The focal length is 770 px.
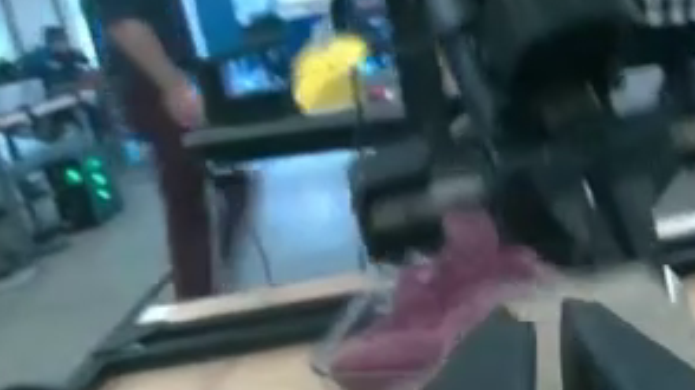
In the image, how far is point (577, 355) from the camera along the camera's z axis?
0.088 m

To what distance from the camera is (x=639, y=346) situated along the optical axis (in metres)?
0.084

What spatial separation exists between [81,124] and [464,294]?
4.983 metres

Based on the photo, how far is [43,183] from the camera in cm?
483.6

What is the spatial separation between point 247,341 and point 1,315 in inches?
136.00

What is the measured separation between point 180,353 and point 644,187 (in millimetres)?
619

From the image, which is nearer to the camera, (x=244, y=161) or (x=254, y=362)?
(x=254, y=362)

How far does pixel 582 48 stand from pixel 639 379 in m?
0.236

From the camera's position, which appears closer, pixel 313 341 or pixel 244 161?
pixel 313 341

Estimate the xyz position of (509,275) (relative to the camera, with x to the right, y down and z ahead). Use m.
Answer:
(0.109, 0.054, 0.503)

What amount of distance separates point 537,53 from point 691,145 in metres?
0.088

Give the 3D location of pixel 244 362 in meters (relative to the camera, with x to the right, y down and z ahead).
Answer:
(-0.100, 0.168, 0.795)

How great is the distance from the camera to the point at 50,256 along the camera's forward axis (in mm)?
4697

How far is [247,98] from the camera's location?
1378 mm

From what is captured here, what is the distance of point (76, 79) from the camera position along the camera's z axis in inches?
211.92

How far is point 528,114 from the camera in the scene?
0.314m

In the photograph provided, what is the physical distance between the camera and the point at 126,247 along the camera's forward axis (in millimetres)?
4583

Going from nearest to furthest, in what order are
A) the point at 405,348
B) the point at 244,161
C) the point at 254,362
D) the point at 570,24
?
the point at 570,24 < the point at 405,348 < the point at 254,362 < the point at 244,161

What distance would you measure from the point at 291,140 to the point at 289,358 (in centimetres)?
59.0

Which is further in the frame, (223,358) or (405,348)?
(223,358)

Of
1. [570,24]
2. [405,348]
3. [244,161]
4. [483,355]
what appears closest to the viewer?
[483,355]

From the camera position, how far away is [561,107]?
0.308 m

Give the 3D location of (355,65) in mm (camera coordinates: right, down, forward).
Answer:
(17, -213, 1268)
